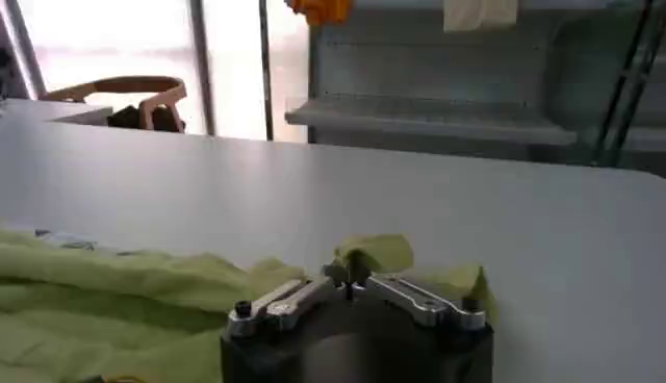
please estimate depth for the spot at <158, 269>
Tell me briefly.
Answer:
It's roughly 0.250 metres from the lens.
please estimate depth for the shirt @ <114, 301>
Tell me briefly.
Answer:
It's roughly 0.253 metres from the lens.
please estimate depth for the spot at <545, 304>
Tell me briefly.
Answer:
It's roughly 0.259 metres from the lens.
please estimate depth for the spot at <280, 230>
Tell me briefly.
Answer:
It's roughly 0.354 metres from the lens.
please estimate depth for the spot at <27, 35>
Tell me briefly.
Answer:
It's roughly 2.056 metres from the lens.
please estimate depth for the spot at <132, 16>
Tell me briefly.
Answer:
It's roughly 1.870 metres from the lens.
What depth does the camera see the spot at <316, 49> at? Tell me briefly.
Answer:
The depth is 1.436 metres.
